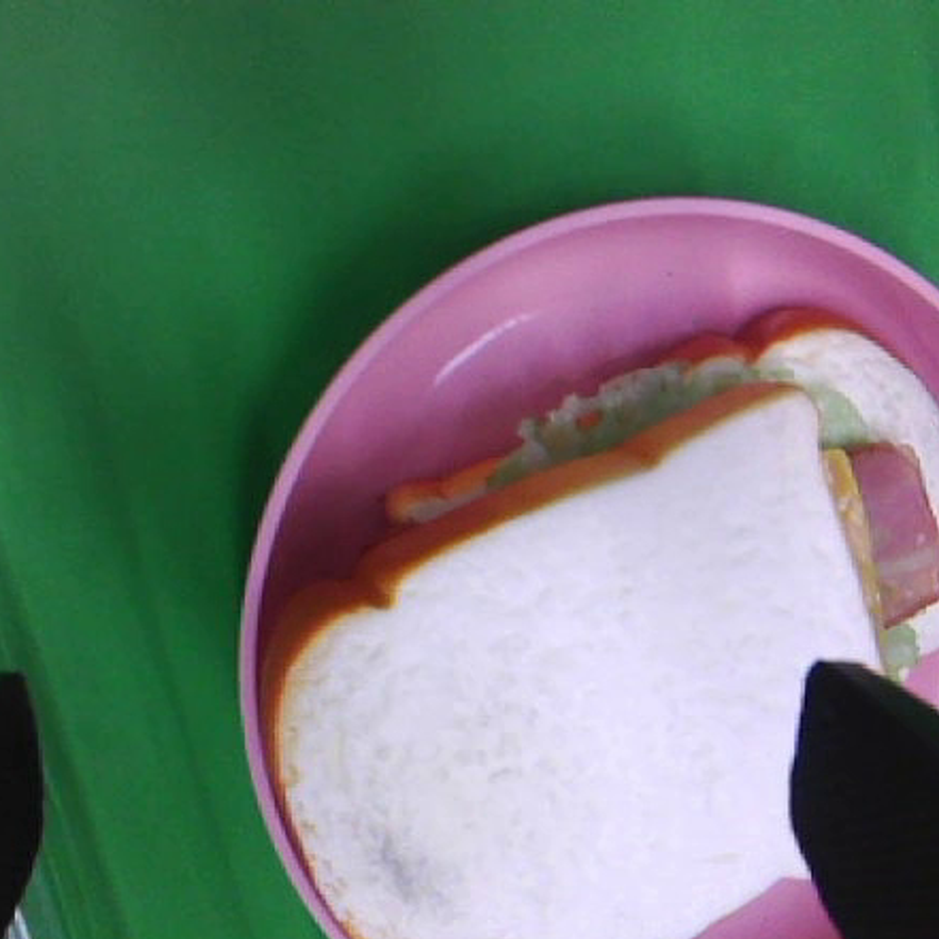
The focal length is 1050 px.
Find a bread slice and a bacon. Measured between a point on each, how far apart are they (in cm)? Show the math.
Bread slice: pixel (535, 718), depth ≈ 22.2 cm
Bacon: pixel (903, 531), depth ≈ 25.0 cm
Offset in the image plane ≈ 9.8 cm
Depth offset = 25.0 − 22.2 = 2.8 cm
Total distance = √(offset in the image plane² + depth offset²) = √(9.8² + 2.8²) = 10.2 cm
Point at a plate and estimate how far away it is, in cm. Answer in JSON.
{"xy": [569, 303], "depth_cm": 25.2}
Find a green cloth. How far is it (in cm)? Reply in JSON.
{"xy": [81, 245], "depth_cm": 23.8}
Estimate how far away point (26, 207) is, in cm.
23.5
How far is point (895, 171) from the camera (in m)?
0.274
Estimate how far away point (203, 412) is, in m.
0.248
